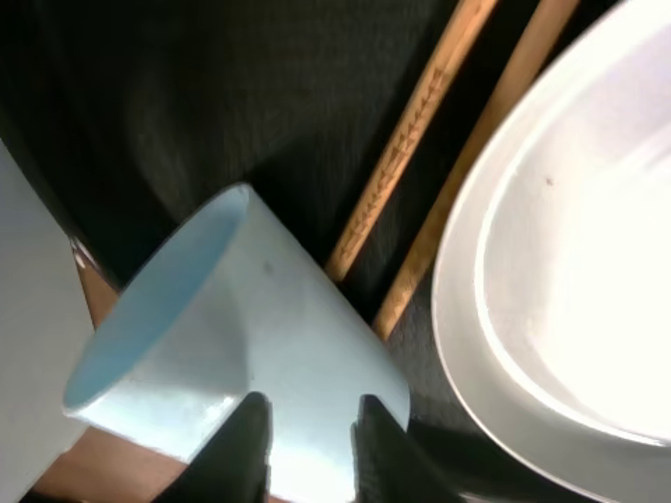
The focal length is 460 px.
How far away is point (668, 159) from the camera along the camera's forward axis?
11.7 cm

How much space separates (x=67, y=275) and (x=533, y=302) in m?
0.178

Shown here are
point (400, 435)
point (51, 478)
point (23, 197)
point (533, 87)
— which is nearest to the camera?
point (400, 435)

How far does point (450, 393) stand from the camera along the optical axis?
0.592 ft

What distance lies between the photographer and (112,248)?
0.160 m

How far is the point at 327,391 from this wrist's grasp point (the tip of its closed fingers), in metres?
0.020

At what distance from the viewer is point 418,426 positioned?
19.4 cm

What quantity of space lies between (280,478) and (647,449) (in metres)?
0.140

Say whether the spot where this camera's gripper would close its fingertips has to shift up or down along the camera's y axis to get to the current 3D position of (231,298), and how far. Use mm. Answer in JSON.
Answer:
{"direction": "up", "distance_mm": 25}

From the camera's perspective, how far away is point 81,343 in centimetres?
20.3

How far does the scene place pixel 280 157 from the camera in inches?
5.45

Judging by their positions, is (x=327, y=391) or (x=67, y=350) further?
(x=67, y=350)

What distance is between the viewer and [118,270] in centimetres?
16.2

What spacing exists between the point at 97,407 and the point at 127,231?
0.084 meters

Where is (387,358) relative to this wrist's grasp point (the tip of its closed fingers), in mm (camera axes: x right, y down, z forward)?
(23, 1, 56)

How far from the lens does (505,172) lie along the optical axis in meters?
0.123

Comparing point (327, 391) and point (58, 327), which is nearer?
point (327, 391)

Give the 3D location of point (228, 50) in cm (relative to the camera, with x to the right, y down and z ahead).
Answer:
(-3.0, -5.5, 12.3)

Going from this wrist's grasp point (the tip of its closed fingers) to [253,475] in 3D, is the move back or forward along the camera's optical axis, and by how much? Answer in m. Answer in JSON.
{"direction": "back", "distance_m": 0.018}

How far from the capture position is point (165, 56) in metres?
0.127

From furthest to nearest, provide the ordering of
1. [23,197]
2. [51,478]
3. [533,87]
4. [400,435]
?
[51,478], [23,197], [533,87], [400,435]

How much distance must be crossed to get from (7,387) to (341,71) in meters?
0.167

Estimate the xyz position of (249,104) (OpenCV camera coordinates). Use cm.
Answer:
(-2.5, -4.3, 13.1)

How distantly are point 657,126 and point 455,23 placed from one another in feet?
0.180

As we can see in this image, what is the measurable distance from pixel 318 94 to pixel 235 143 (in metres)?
0.031

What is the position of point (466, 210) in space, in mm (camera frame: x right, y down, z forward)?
(36, -11, 127)

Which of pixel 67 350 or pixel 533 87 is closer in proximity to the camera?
pixel 533 87
